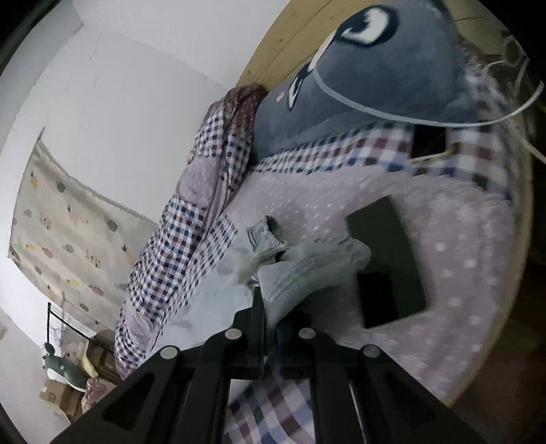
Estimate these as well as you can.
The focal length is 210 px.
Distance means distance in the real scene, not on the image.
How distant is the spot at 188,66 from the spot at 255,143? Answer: 97.5 centimeters
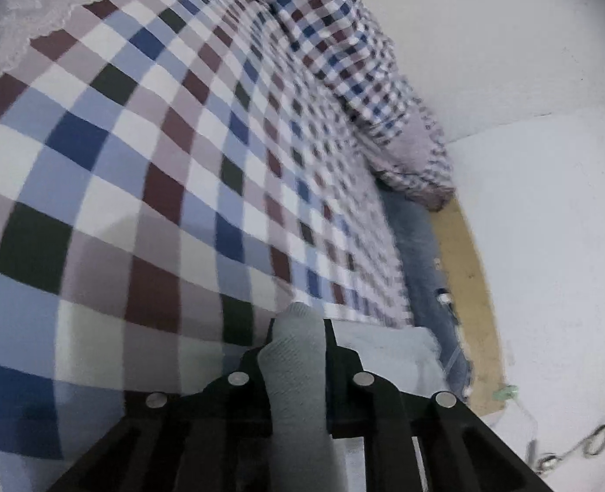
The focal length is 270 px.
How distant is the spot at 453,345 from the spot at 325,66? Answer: 96.8 centimeters
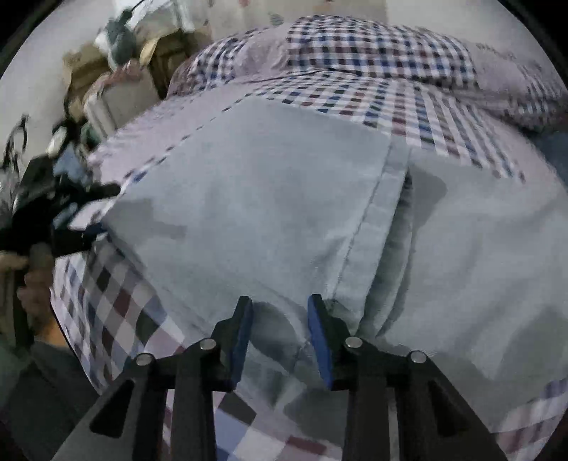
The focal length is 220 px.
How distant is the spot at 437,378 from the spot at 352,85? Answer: 67.3 centimeters
